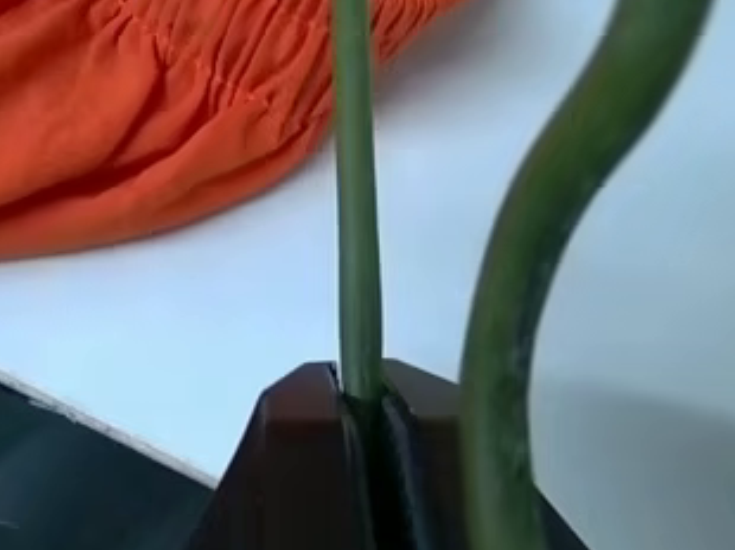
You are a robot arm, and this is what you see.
Distance of the spot at pixel (278, 183) from the lens (millimetres)? Just the number.

161

Which is farther from the spot the photo was taken from, the spot at pixel (288, 131) or the spot at pixel (302, 487)?

spot at pixel (288, 131)

If I'm looking through this camera, how far away is the spot at pixel (420, 117) (millimetres)? Just the number.

158

What is the true 3D distance from the spot at pixel (302, 487) to the spot at pixel (278, 183) (millimetres)? Just the number.

98

